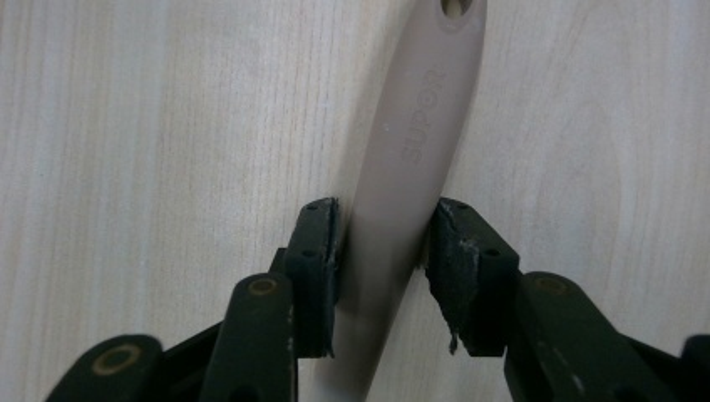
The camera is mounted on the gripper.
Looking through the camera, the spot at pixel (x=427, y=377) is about 11.7 centimetres away.
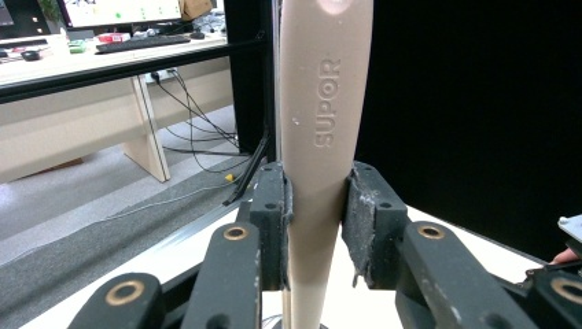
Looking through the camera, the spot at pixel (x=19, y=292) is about 118.0 centimetres away.
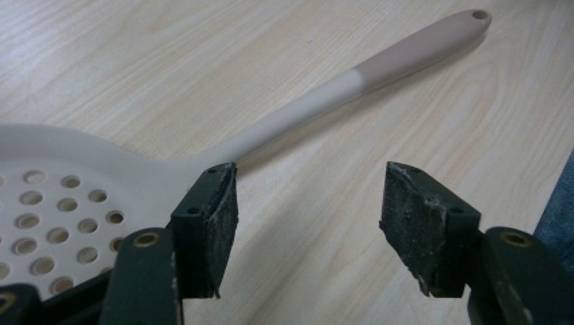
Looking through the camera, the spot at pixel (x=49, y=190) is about 14.2 centimetres away.
